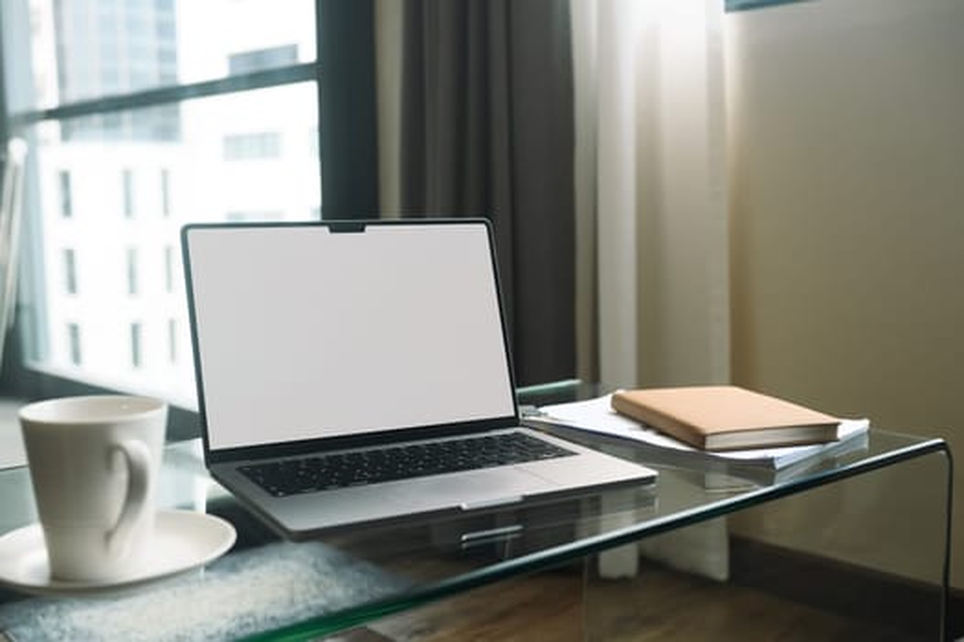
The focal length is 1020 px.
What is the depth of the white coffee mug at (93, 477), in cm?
68.0
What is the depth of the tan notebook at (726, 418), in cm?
106.4
